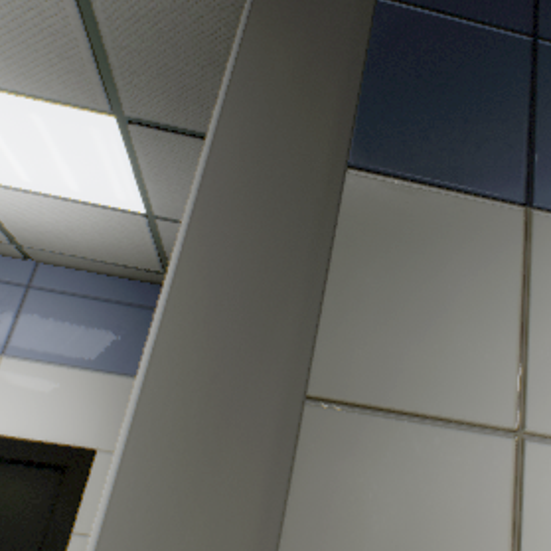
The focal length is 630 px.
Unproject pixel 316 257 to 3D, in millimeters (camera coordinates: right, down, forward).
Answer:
(90, -38, 1264)

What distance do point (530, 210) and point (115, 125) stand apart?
6.46 ft

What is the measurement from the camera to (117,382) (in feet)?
15.4

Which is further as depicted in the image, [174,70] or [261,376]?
[174,70]

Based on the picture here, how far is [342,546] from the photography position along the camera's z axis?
1.13 meters

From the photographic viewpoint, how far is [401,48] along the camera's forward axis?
4.85 feet

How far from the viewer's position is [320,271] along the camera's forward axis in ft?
4.12

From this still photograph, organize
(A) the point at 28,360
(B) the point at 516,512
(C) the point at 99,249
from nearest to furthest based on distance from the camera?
(B) the point at 516,512
(C) the point at 99,249
(A) the point at 28,360

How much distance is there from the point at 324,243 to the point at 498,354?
42 centimetres

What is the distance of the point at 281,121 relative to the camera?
4.46 feet

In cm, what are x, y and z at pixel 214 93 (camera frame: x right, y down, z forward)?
(-21, -69, 242)

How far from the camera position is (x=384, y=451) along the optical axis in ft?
3.86

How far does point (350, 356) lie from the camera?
1.23 meters

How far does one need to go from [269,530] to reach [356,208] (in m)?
0.64

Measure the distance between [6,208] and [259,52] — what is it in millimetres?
2989

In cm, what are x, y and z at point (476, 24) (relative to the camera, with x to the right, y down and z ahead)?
(52, -64, 152)

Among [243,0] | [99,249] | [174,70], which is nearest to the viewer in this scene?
[243,0]

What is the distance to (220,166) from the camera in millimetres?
1318

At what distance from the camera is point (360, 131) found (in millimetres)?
1396

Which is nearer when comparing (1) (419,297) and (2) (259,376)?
(2) (259,376)

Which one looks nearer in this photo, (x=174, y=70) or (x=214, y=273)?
(x=214, y=273)

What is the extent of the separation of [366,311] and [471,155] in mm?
457

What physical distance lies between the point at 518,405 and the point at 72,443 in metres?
3.87
